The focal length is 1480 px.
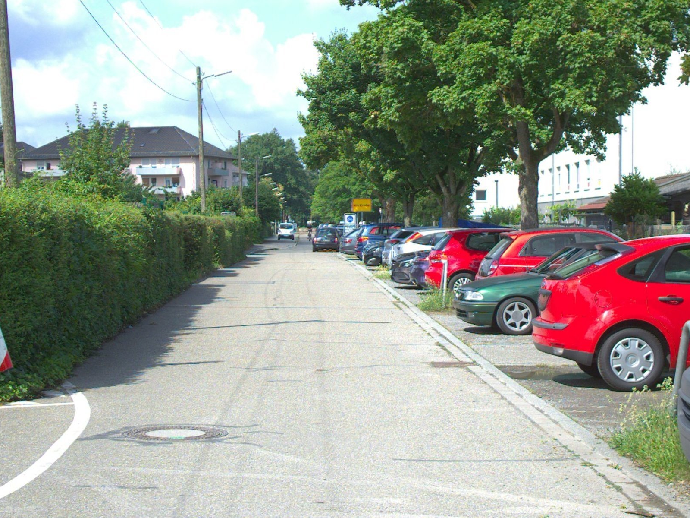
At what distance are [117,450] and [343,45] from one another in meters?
34.4

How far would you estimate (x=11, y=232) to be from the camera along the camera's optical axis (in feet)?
43.9

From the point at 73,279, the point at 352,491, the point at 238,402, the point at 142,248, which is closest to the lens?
the point at 352,491

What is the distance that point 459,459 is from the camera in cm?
1010

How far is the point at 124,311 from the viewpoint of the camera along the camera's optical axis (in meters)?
20.5

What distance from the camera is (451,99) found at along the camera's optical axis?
24.7 m

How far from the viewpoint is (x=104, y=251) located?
62.0ft

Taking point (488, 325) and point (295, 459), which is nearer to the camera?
point (295, 459)

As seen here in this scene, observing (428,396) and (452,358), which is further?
(452,358)

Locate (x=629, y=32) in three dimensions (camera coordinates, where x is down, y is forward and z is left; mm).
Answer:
(-3498, 23022, -4420)

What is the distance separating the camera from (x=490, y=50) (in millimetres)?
24122

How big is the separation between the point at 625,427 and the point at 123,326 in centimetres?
1005

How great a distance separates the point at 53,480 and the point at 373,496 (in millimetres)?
1972

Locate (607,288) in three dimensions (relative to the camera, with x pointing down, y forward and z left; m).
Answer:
(0.28, 14.16, -2.51)

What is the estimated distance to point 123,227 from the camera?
20106 millimetres

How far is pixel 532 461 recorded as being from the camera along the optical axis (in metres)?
9.89

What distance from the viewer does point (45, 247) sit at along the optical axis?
571 inches

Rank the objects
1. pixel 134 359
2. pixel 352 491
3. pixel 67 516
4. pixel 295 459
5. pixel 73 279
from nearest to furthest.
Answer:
pixel 67 516 < pixel 352 491 < pixel 295 459 < pixel 73 279 < pixel 134 359

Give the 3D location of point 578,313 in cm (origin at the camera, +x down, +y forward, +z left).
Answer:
(52, 1425, -224)

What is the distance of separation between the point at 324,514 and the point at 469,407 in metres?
5.02

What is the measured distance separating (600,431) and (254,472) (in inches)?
130

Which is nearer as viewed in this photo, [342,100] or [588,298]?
[588,298]

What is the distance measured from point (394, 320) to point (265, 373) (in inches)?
351
